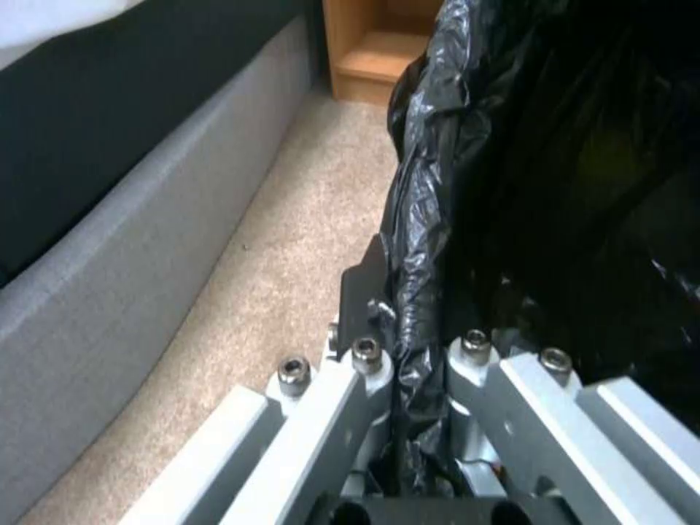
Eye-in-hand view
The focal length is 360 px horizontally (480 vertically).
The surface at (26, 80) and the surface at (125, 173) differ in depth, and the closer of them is the surface at (26, 80).
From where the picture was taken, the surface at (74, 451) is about 43.3 centimetres away.
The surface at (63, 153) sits 37.3 centimetres from the camera.
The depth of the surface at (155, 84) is 45.4 centimetres.
